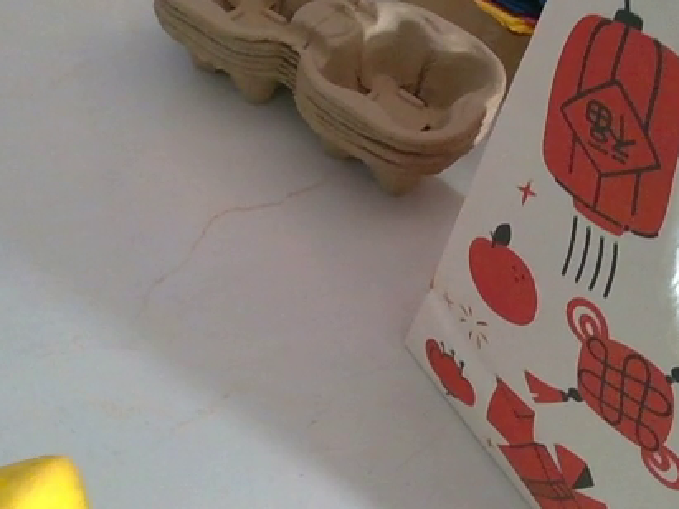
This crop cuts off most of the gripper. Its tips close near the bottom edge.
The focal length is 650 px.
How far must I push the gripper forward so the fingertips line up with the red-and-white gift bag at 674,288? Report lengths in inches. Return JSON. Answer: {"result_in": 3.2}
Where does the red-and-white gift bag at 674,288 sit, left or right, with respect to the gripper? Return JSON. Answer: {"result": "right"}
